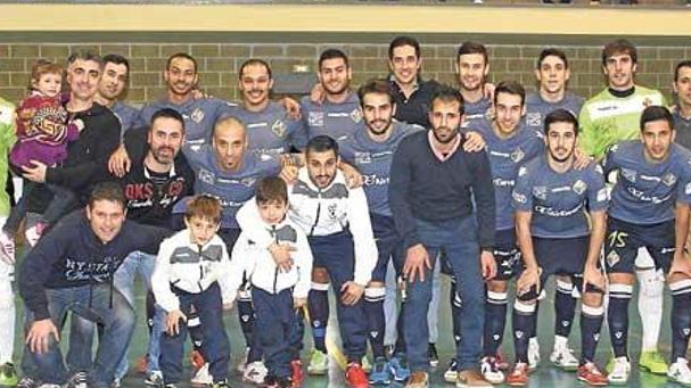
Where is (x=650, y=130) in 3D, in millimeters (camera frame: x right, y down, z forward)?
(1866, -389, 7998)

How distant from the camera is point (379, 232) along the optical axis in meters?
8.36

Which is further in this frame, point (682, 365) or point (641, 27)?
point (641, 27)

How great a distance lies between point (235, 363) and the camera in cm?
896

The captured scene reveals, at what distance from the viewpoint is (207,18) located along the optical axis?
1733 centimetres

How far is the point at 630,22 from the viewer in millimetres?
18232

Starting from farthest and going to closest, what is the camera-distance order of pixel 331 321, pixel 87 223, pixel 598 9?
pixel 598 9 → pixel 331 321 → pixel 87 223

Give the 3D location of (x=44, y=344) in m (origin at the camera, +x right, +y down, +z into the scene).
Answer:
(-1.74, 0.87, 7.42)

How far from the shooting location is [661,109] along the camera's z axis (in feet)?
26.5

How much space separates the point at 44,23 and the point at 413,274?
10.5 meters

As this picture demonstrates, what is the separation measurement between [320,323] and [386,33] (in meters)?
9.98

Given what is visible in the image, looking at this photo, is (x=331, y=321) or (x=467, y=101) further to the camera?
(x=331, y=321)

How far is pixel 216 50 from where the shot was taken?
1879cm

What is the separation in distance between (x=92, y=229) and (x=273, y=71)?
1127 cm

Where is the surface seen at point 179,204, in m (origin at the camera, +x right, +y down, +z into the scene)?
(-1.05, 0.06, 8.12)

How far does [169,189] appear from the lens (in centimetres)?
805

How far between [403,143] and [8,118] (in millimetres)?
2449

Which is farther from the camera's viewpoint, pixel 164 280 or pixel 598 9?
pixel 598 9

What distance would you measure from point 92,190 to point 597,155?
336 cm

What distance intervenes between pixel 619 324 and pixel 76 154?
3.62 m

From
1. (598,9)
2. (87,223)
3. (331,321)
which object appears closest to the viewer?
(87,223)

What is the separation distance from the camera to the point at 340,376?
28.1ft

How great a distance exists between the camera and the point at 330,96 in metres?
8.45
